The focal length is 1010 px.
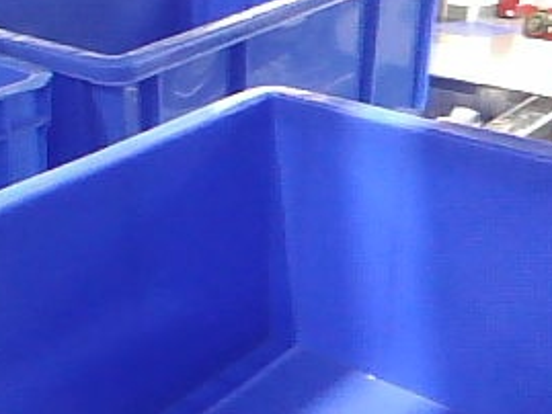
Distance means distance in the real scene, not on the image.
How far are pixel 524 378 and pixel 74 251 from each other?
0.839 ft

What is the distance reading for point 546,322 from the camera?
544 millimetres

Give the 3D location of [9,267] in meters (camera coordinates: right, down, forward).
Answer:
(-0.126, 0.028, 0.466)

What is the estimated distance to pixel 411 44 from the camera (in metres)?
1.02

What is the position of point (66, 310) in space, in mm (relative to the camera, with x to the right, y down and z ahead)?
(-106, 53, 502)

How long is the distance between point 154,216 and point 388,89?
0.51 m

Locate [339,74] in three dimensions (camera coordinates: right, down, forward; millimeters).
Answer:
(56, -117, 916)

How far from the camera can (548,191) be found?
0.52 meters

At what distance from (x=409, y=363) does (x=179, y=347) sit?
139 mm

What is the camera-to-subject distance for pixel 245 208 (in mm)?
600

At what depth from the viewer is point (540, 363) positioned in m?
0.55

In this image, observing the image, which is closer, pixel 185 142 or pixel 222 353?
pixel 185 142

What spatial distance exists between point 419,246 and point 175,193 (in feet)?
0.46

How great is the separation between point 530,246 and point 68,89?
33.4 cm

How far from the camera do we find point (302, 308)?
25.39 inches

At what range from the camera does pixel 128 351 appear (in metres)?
0.55

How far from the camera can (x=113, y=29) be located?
1.11 meters

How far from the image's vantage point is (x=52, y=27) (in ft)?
3.43

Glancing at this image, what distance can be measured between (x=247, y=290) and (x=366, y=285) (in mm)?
73
